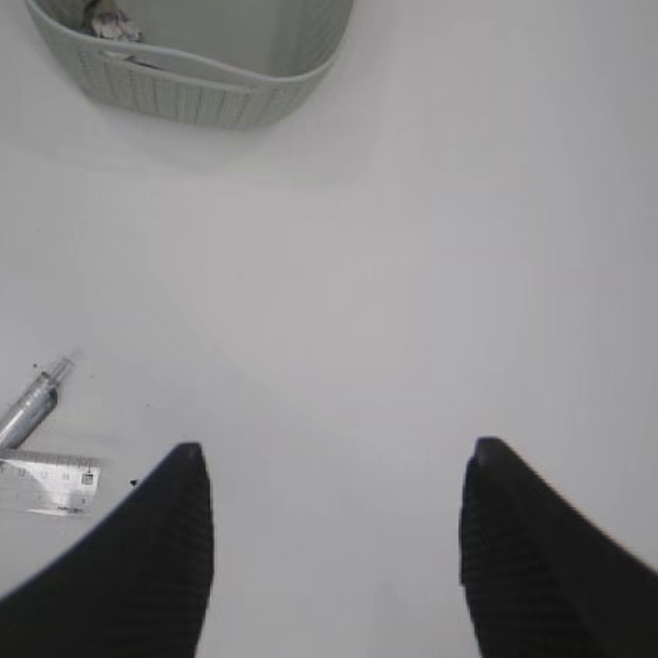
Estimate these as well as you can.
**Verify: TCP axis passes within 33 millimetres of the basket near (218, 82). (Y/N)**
N

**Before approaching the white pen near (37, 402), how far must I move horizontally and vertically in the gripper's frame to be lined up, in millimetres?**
143 millimetres left, 118 millimetres down

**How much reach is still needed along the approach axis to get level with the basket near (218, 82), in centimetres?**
~25.2 centimetres

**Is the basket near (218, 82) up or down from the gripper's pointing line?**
up

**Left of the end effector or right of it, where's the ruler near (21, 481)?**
left

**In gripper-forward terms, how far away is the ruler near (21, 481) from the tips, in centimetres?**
~19.1 centimetres

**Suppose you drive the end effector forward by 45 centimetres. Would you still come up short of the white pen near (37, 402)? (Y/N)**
N

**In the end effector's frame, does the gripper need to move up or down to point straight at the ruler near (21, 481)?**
down

